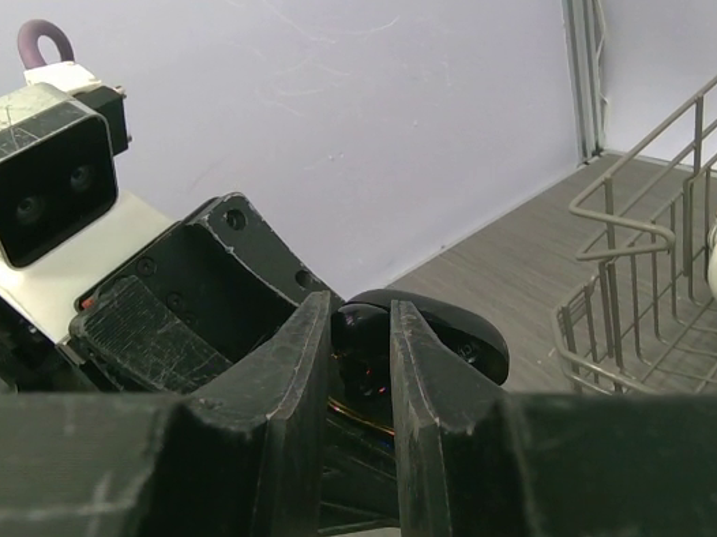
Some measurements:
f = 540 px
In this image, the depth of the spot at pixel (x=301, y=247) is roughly 28.3 inches.
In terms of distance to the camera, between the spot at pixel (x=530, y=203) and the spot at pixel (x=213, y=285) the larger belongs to the spot at pixel (x=530, y=203).
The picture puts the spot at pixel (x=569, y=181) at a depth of 30.5 inches.
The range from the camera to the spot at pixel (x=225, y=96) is 23.8 inches.
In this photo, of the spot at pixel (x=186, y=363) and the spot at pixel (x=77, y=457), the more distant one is the spot at pixel (x=186, y=363).
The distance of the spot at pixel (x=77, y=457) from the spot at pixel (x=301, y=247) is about 27.2 inches.
